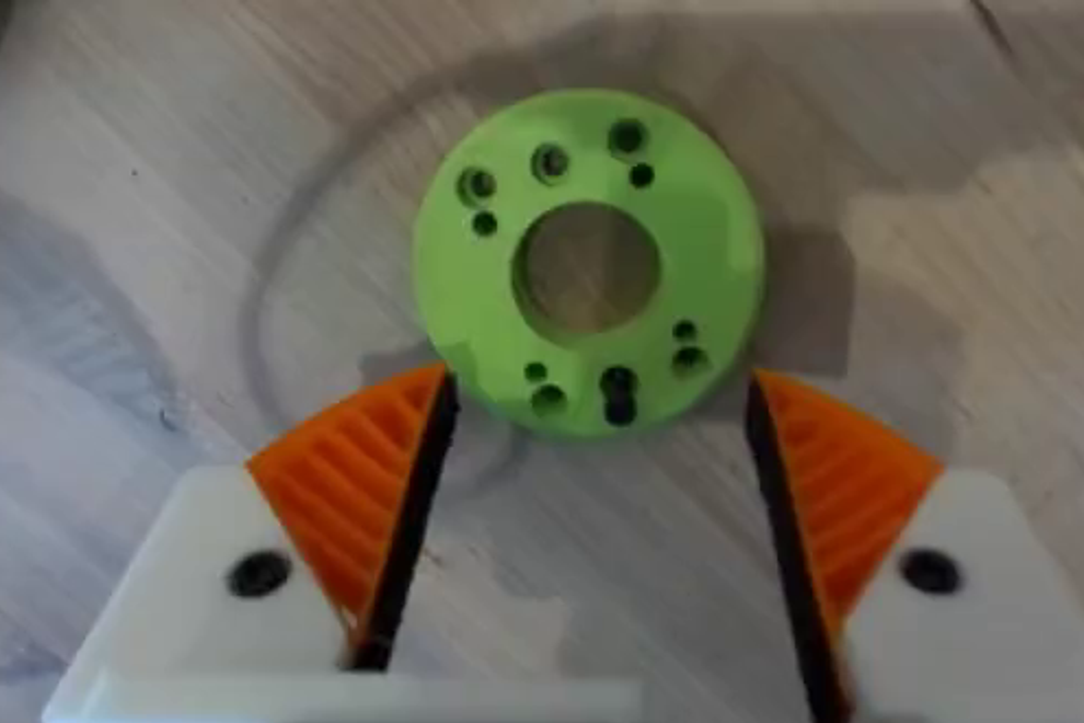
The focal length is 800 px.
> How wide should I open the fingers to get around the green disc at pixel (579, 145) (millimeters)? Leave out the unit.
86
